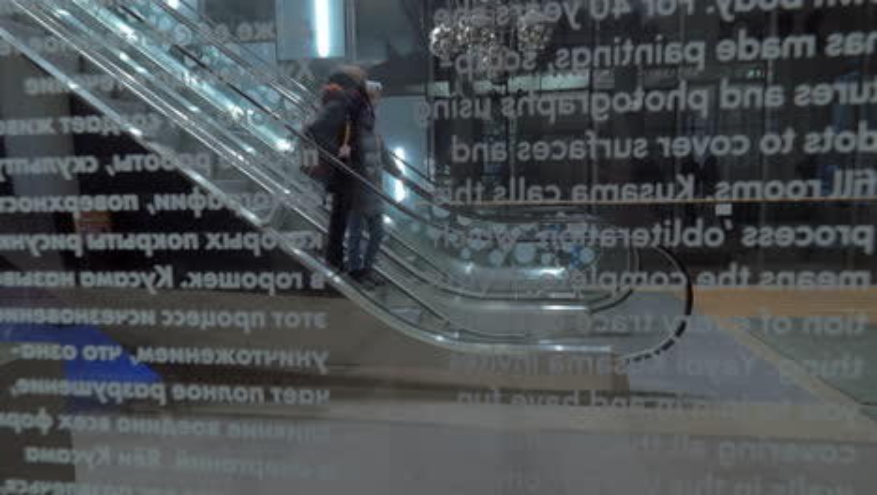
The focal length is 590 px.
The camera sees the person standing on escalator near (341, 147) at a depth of 187.0 inches.
